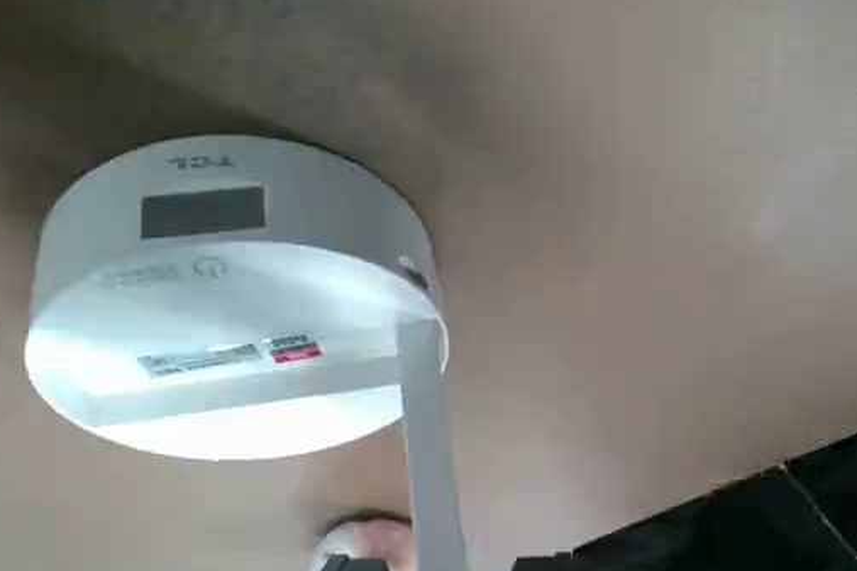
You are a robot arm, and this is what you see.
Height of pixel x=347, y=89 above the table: 0 cm
